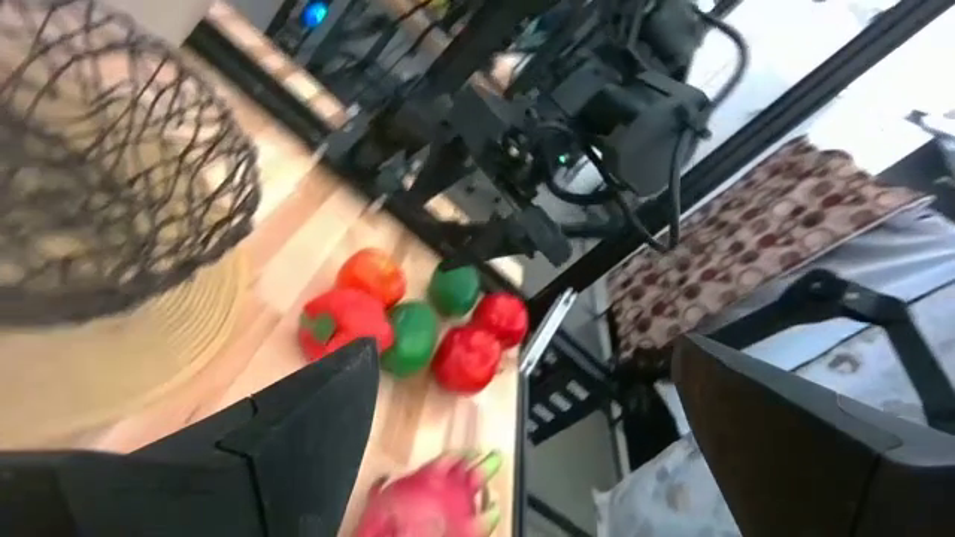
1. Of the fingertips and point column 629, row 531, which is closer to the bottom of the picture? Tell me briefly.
Point column 629, row 531 is nearer the bottom of the picture than the fingertips.
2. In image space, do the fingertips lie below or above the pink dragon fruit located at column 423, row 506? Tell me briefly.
In the photo, the fingertips are above the pink dragon fruit located at column 423, row 506.
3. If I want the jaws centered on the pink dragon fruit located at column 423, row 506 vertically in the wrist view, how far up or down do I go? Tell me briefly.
Just 22.3 centimeters down.
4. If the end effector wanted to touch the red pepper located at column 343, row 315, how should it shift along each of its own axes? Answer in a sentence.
The fingertips will meet the red pepper located at column 343, row 315 after a gripper-frame move of 14.0 centimeters to the left, 13.4 centimeters down and 31.2 centimeters forward.
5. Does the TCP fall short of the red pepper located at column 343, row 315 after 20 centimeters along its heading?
Yep.
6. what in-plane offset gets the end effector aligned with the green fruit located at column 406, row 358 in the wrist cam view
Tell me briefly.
Just 9.1 centimeters to the left and 20.2 centimeters down.
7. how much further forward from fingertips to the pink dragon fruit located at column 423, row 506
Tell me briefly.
Still 17.5 centimeters.
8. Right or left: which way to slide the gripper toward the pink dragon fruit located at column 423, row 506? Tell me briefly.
From what I can see, left.
